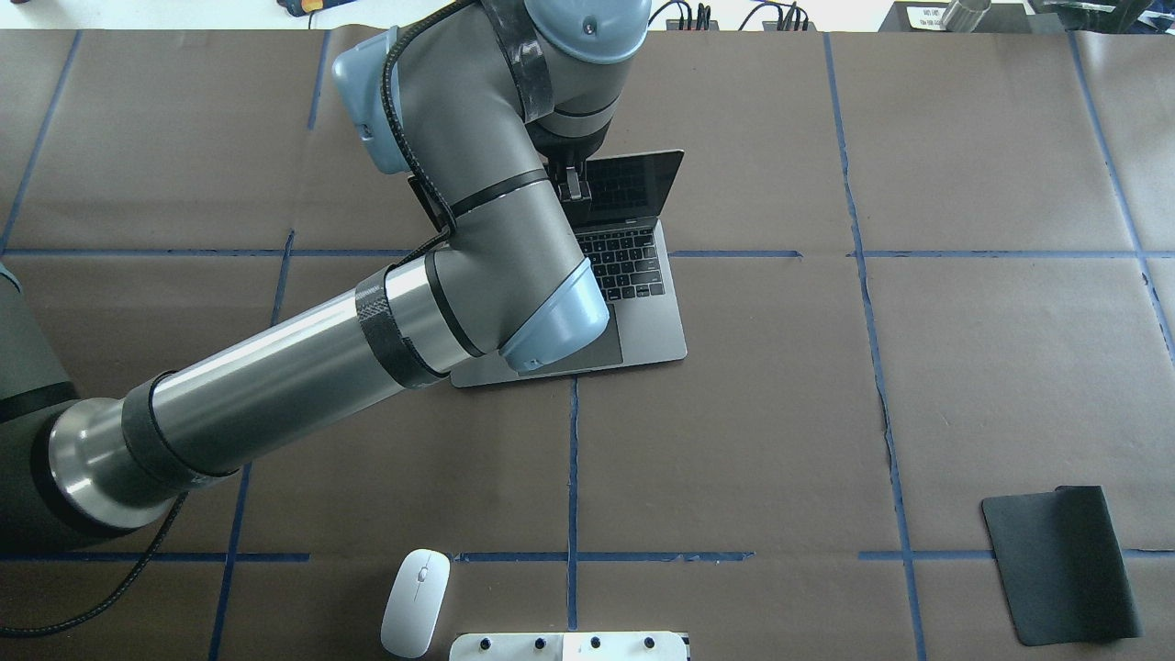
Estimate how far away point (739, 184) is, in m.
0.941
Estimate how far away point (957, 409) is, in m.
0.821
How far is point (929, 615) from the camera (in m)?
0.736
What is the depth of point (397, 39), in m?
0.366
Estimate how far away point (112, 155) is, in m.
0.941
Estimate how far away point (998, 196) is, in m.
0.936
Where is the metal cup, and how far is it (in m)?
(964, 16), 1.079 m
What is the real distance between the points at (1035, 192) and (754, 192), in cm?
41.1
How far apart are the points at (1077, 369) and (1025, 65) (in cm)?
50.8
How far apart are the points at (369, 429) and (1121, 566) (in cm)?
91.5
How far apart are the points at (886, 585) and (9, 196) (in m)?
1.281
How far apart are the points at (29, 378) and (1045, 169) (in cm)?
119.7
